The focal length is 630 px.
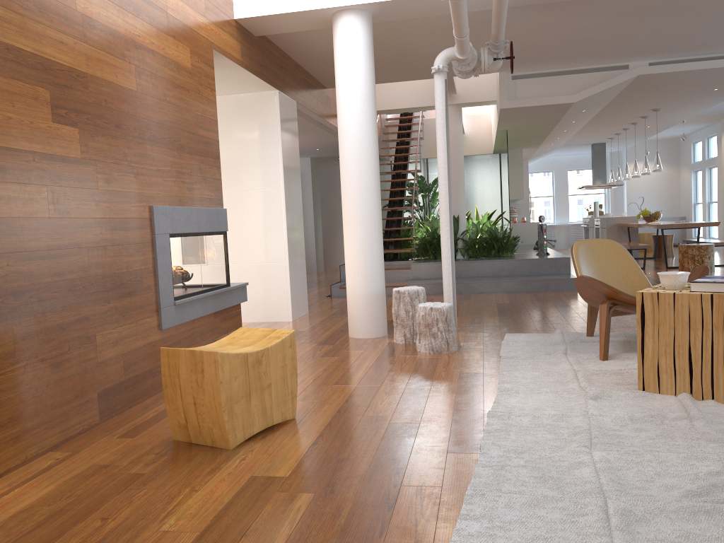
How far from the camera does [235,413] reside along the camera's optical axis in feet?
8.77

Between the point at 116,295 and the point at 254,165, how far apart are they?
3.16m

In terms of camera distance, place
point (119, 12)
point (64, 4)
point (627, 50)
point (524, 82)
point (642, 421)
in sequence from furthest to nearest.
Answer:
1. point (524, 82)
2. point (627, 50)
3. point (119, 12)
4. point (64, 4)
5. point (642, 421)

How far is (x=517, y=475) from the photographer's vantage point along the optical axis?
7.33 ft

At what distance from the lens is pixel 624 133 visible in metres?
12.9

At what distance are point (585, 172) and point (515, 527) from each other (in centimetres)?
1664

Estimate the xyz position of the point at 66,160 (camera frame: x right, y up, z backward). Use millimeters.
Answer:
(-1383, 520, -2930)

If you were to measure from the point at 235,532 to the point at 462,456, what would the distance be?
3.10 feet

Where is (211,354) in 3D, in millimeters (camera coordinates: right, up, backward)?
(-625, -346, -2609)

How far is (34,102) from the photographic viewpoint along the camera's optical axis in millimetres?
2739

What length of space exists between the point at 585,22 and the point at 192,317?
451 centimetres

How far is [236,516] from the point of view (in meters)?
2.03

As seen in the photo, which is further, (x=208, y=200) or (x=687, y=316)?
(x=208, y=200)

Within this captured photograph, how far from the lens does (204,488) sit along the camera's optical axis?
227cm

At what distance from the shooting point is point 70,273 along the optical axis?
2.93 m

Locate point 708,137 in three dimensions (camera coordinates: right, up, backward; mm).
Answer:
(7813, 3018, -14125)

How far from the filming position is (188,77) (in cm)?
420

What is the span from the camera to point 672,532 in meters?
1.78

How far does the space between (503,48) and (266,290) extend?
10.4 feet

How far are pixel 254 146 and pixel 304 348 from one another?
7.74 feet

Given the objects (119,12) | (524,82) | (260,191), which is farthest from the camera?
(524,82)

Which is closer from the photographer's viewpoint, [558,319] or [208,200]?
[208,200]
